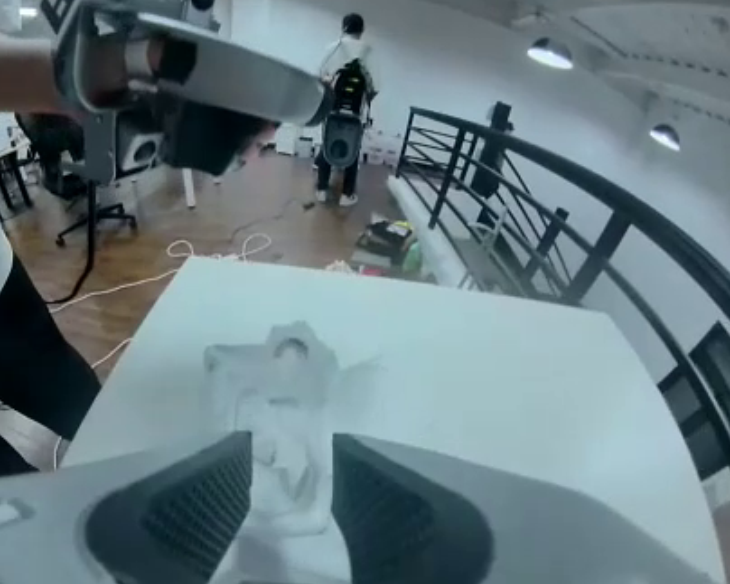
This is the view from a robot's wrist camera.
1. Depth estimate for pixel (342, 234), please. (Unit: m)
2.244 m.
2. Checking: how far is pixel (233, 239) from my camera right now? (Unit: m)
1.835 m.
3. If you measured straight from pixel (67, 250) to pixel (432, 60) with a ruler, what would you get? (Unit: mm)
5135 mm.
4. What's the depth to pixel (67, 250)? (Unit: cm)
130.2 cm.
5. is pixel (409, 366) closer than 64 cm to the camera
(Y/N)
Y.
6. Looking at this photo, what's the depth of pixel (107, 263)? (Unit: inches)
51.7 in.
